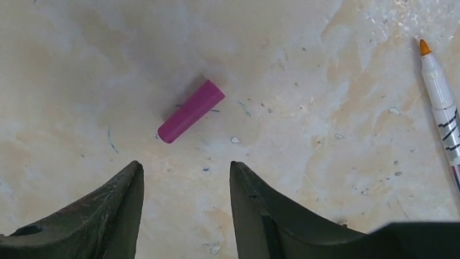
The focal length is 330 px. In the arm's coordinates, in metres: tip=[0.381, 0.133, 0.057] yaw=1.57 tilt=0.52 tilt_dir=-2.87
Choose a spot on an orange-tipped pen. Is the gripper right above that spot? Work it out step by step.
Orange-tipped pen: pixel (424, 48)
Going straight down, the gripper lands at: (200, 138)
Error right in the picture ~ 0.105 m
Error up in the picture ~ 0.055 m
Picture right, in the arm's axes = (cos(yaw), sin(yaw)) = (cos(1.57), sin(1.57)) = (0.001, 1.000)
Picture up, in the arm's axes = (-sin(yaw), cos(yaw)) = (-1.000, 0.001)
Move = error right * picture right + error up * picture up = 0.105 * (0.001, 1.000) + 0.055 * (-1.000, 0.001) = (-0.055, 0.105) m
Goal = tip + move = (0.381, 0.133) + (-0.055, 0.105) = (0.326, 0.238) m
Distance to move = sqrt((-0.055)**2 + 0.105**2) = 0.119 m
Lined up (within 0.02 m)? 0.119 >= 0.02, so no
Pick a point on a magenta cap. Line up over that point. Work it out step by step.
Magenta cap: pixel (208, 95)
Going straight down, the gripper lands at: (200, 138)
Error right in the picture ~ 0.006 m
Error up in the picture ~ 0.029 m
Picture right, in the arm's axes = (cos(yaw), sin(yaw)) = (cos(1.57), sin(1.57)) = (0.001, 1.000)
Picture up, in the arm's axes = (-sin(yaw), cos(yaw)) = (-1.000, 0.001)
Move = error right * picture right + error up * picture up = 0.006 * (0.001, 1.000) + 0.029 * (-1.000, 0.001) = (-0.029, 0.006) m
Goal = tip + move = (0.381, 0.133) + (-0.029, 0.006) = (0.352, 0.139) m
Distance to move = sqrt((-0.029)**2 + 0.006**2) = 0.030 m
Lined up before the move (within 0.02 m)? 0.030 >= 0.02, so no
